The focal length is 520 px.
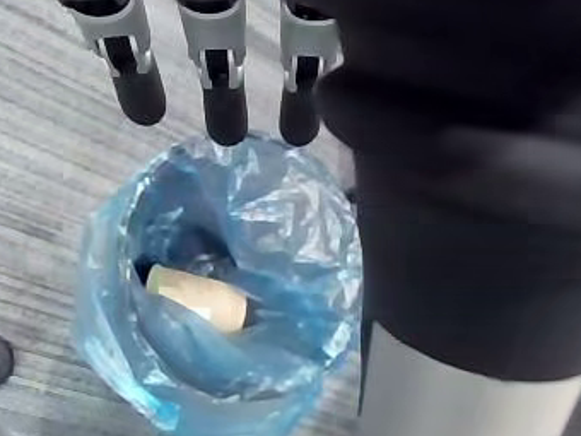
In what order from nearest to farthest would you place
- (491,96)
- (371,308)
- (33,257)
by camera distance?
1. (491,96)
2. (371,308)
3. (33,257)

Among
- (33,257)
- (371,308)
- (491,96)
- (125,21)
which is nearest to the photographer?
(491,96)

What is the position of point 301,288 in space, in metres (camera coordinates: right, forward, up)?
(0.010, 0.454, -0.061)

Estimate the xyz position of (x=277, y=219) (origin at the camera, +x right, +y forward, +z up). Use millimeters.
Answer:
(-10, 430, -1)

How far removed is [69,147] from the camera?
23.09 inches

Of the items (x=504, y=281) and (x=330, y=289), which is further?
(x=330, y=289)

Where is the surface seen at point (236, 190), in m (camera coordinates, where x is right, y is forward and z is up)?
(-0.043, 0.419, 0.022)

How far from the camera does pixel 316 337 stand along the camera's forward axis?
0.436 meters

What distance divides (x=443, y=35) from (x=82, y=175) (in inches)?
23.30

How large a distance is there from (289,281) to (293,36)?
347mm

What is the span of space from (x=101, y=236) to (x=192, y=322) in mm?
103

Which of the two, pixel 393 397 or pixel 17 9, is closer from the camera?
pixel 393 397

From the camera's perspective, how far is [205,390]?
14.69 inches

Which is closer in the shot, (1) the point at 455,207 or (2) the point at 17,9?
(1) the point at 455,207

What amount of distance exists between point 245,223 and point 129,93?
28.2 centimetres

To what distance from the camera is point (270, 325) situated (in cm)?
47.7

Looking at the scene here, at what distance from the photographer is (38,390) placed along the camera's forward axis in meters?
0.542

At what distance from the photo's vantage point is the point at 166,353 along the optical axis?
377 millimetres

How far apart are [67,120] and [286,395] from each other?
0.394 meters

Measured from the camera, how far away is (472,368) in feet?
0.223

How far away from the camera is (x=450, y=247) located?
61 mm

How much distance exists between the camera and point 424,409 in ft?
0.244

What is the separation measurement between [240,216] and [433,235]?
1.245ft
